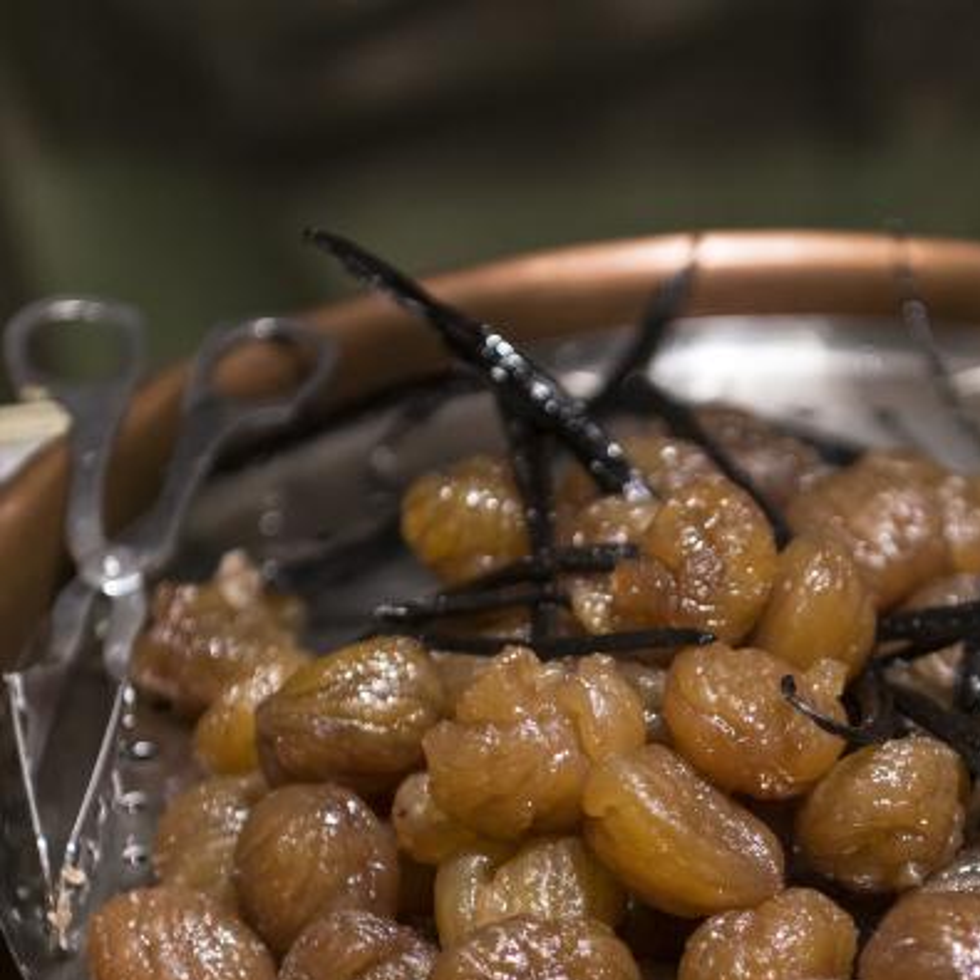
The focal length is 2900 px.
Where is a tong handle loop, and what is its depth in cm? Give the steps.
Pixel: (224, 423)
Endpoints: (127, 561), (298, 321)
Size in pixels = √((298 − 127)² + (561 − 321)²) = 295 px
Real size ≈ 5.6 cm
Depth = focal length × real size ÷ size in pixels = 2900 × 5.6 ÷ 295 = 55.1 cm
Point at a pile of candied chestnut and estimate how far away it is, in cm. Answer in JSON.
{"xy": [844, 879], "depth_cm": 44.9}
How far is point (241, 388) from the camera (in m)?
0.575
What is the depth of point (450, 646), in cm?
47.7
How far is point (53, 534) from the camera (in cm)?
53.3
